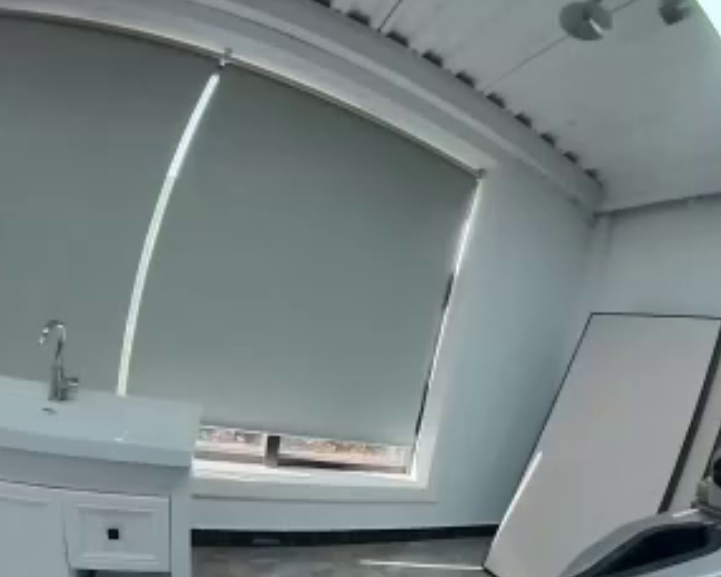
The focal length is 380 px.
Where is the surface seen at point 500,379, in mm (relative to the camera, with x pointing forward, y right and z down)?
(2535, 965, 616)

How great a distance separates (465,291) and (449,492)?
4.608 feet

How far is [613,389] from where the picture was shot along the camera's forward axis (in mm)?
1781

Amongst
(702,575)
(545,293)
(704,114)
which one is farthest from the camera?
(545,293)

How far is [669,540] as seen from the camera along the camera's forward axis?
11.4 centimetres

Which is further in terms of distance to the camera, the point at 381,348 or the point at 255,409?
the point at 381,348

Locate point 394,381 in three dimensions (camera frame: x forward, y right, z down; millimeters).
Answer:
(2529, 207, 607)

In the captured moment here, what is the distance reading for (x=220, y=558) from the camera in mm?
1762

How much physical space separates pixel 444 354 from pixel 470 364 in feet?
0.61

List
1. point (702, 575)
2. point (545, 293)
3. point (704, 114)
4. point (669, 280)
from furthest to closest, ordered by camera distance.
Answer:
1. point (545, 293)
2. point (669, 280)
3. point (704, 114)
4. point (702, 575)

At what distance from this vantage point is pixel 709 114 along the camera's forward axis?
173.1 centimetres

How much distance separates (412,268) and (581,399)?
140.5 cm

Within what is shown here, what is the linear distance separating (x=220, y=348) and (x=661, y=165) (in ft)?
10.40

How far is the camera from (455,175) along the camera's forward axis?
281.1cm

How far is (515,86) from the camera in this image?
2404 mm

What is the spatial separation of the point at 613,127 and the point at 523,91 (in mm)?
655

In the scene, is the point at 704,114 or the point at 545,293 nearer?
the point at 704,114

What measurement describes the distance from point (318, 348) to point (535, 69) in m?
2.15

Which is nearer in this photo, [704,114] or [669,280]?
[704,114]

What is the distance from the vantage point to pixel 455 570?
179.5 centimetres

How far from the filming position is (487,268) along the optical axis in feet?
8.51

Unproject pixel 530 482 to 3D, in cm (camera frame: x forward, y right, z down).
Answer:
(190.0, 96.5, 113.5)

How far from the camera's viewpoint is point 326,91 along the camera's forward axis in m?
2.56
